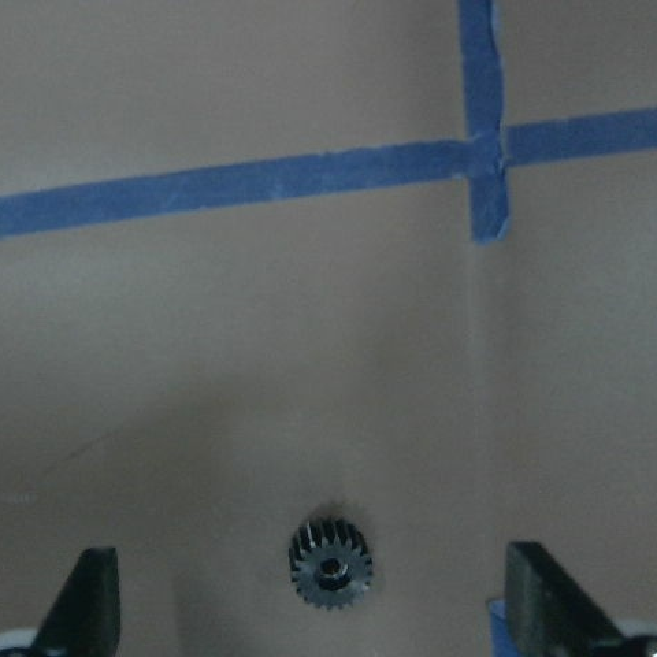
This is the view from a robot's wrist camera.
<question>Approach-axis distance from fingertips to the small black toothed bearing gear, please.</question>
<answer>approx. 0.006 metres</answer>
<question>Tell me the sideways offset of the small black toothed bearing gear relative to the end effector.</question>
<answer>right: 0.006 metres</answer>
